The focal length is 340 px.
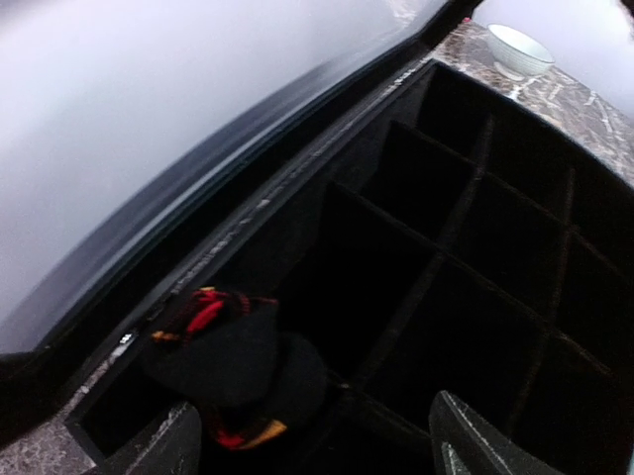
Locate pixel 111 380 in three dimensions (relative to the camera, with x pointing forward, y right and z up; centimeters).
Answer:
(10.1, -7.1, -5.1)

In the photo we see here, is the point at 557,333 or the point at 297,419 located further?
the point at 557,333

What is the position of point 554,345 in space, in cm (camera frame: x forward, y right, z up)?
(15.0, 13.8, -6.0)

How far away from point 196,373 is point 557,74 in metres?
0.724

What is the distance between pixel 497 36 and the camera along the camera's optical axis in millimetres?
406

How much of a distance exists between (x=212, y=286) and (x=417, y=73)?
217 mm

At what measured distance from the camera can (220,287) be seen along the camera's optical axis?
0.130 m

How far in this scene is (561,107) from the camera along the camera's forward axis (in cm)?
39.8

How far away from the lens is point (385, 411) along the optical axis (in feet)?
0.420

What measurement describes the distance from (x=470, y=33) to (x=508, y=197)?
0.496 meters

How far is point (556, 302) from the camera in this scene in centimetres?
16.0

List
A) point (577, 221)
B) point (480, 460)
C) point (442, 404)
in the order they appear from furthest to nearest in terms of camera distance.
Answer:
1. point (577, 221)
2. point (442, 404)
3. point (480, 460)

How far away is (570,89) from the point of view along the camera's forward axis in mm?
447

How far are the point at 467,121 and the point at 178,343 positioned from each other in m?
0.259

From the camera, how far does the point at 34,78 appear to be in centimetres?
8.3

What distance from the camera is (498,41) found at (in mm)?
373

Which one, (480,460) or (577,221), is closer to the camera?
(480,460)

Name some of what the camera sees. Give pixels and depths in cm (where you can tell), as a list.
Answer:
- black box (466, 297): 16.6 cm
- argyle sock (233, 361)
